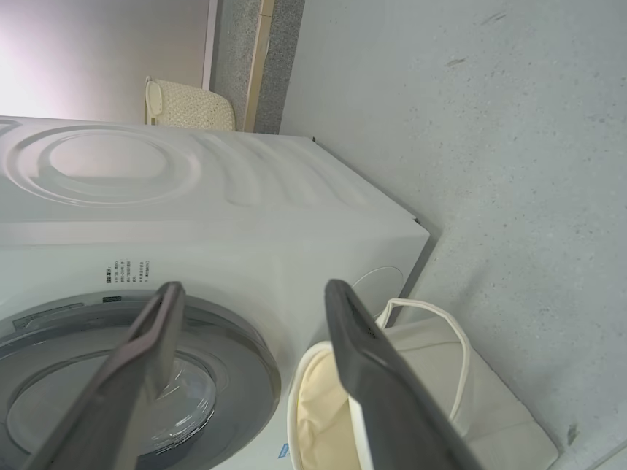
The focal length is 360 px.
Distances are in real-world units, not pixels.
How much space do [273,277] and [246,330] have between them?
0.248 ft

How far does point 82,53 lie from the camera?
1040 millimetres

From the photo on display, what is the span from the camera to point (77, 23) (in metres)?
1.001

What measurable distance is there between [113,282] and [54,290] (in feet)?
0.206

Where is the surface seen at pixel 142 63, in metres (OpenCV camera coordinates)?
(-0.573, -0.583, 1.137)

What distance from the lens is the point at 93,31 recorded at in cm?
103.1

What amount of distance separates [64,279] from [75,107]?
1040 millimetres

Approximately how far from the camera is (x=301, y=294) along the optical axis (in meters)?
0.485

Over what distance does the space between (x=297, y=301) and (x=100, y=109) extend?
1.093 metres

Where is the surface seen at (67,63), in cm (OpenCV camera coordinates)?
(-78.1, -55.2, 103.1)

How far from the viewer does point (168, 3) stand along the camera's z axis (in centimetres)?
109.7

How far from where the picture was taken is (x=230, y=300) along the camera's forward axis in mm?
443

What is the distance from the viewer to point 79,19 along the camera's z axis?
3.281ft

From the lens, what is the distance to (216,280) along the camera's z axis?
1.381 ft

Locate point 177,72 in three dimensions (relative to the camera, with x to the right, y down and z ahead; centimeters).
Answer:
(-47.5, -57.0, 119.9)

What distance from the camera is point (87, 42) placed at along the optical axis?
1035mm
